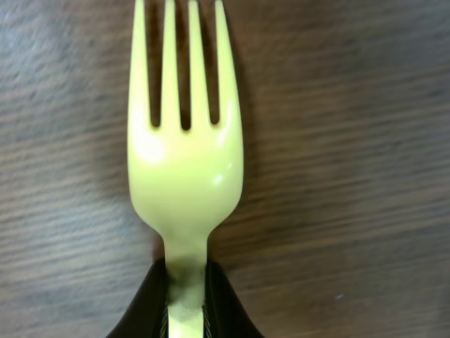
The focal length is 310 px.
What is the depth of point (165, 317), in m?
0.083
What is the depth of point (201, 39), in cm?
6.4
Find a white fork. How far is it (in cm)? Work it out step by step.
Pixel: (185, 162)
Edges: (128, 169), (242, 169)
Span in pixels = 242 - 128 = 114 px
Physical span: about 2.8 cm
Distance = focal length * physical span / span in pixels = 310 * 2.8 / 114 = 7.6 cm
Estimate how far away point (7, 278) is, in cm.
9.6
